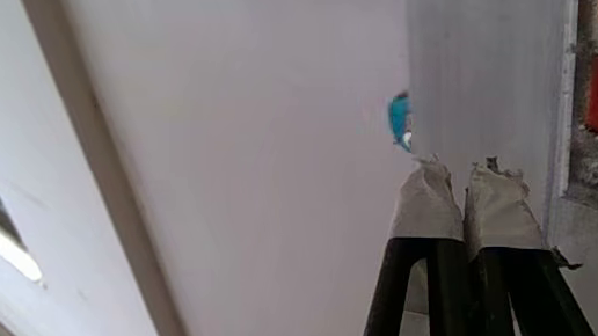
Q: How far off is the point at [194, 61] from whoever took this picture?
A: 63.5 cm
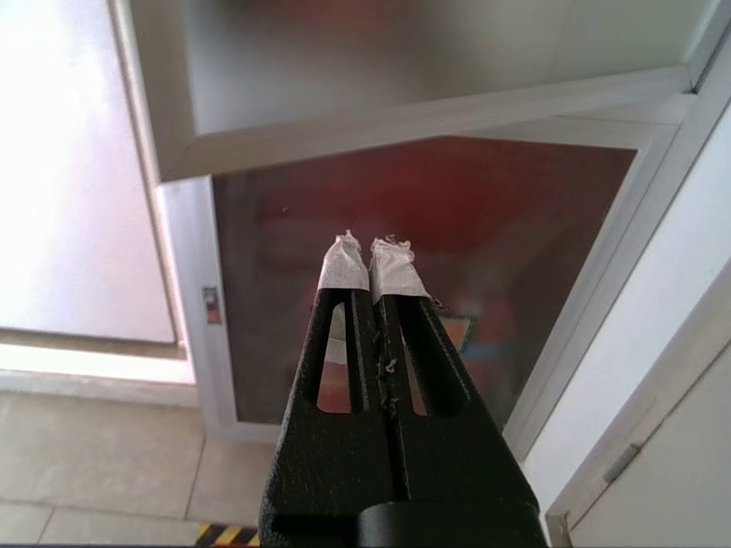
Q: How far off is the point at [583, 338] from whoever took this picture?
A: 82.7 cm
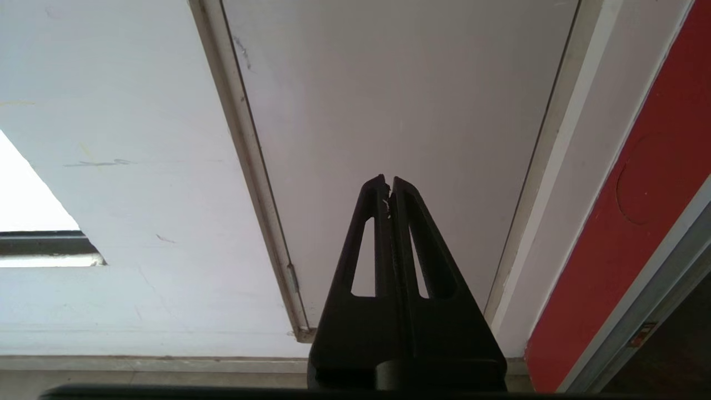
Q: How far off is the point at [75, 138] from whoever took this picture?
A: 63.0 cm
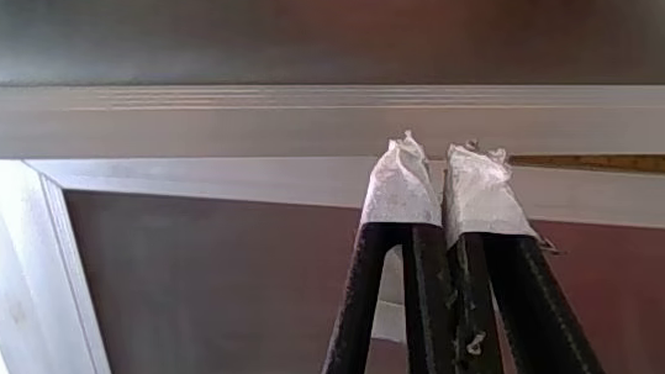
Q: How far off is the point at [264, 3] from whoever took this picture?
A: 35.6 cm
